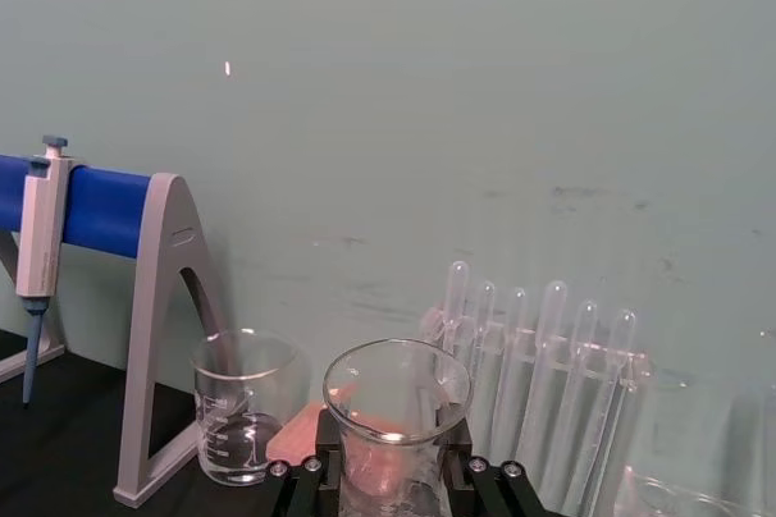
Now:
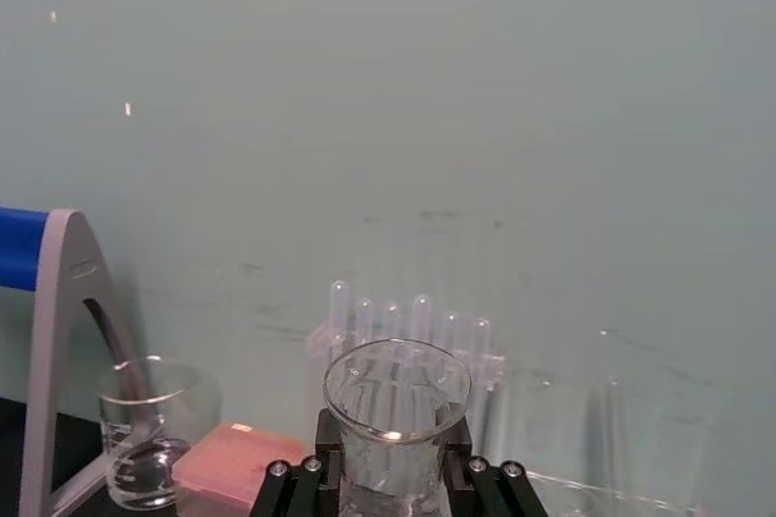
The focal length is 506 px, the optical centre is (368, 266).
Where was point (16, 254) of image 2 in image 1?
[117, 218]
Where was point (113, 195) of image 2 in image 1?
[208, 159]
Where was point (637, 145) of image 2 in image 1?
out of view
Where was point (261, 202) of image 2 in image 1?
[369, 171]
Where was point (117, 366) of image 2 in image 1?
[209, 337]
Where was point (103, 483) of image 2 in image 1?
[193, 454]
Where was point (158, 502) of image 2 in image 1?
[245, 478]
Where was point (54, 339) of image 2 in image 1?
[154, 308]
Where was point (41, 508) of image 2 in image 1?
[139, 476]
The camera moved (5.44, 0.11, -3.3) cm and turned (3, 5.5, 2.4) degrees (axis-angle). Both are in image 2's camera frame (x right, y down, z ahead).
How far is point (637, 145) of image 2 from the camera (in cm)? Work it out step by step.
Match in image 1: out of view, so can't triangulate
Depth: about 35.8 cm
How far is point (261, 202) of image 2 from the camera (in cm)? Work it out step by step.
Match in image 1: (369, 171)
Lens distortion: small
Without the rotation = (369, 171) rotated by (-3, -5.5, -2.4) degrees = (317, 199)
Parallax in x = 317 - 261 = 56 px
Pixels from centre = 317 - 368 = -51 px
Depth = (focal length * move right - pixels from centre * move ahead) / parallax = (506 * 5.44 - (-51) * (-3.3)) / 56 = (2752.64 - 168.3) / 56 = 2584.34 / 56 = 46.1 cm
